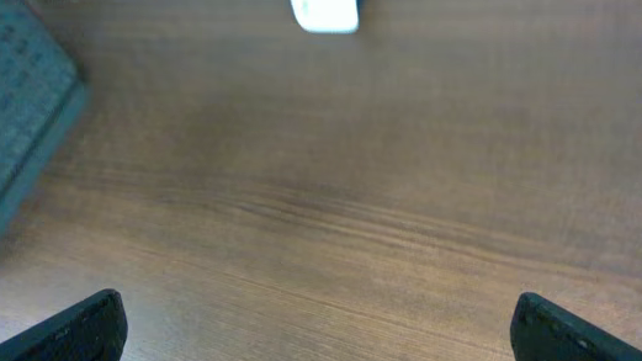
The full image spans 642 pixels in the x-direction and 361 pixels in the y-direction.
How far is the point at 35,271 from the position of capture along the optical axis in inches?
19.11

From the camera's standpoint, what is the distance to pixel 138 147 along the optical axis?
0.54m

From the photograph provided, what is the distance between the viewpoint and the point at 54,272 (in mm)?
476

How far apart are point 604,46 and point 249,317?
462mm

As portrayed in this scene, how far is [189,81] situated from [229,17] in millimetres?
132

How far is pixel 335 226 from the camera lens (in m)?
0.41

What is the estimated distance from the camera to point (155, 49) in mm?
636

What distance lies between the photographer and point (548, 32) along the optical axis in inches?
17.60

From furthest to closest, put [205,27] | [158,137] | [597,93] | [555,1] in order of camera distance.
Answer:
[205,27]
[158,137]
[555,1]
[597,93]

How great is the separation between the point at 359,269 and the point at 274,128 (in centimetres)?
20.5

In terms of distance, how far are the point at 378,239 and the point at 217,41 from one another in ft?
1.33

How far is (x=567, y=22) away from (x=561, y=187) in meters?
0.21

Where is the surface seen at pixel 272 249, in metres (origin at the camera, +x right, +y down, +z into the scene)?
(-0.049, 0.071, 0.414)

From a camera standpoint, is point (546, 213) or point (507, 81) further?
point (507, 81)

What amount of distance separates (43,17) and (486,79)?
0.86 meters

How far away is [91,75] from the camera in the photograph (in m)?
0.65

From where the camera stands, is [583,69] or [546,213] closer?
[546,213]

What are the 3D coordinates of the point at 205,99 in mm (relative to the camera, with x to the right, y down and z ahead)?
(-161, -113, 549)

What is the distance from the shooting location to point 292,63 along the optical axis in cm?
53.4

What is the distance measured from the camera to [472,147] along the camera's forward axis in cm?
40.7

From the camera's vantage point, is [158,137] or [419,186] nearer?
[419,186]

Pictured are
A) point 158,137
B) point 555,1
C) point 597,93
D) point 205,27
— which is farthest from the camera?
point 205,27

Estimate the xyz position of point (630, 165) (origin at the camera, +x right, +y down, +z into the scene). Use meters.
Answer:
(0.277, -0.013, 0.357)
